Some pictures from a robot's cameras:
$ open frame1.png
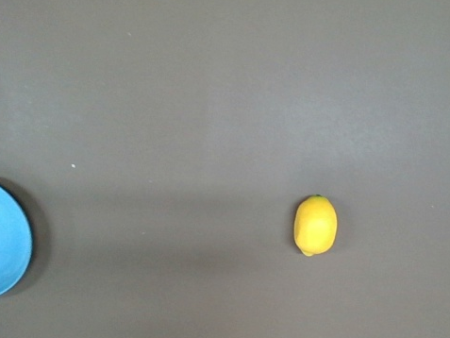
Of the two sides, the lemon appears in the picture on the right.
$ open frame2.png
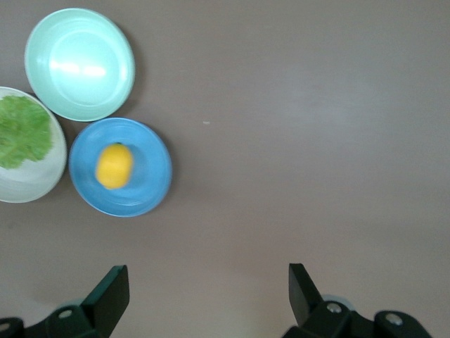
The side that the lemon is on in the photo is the left.
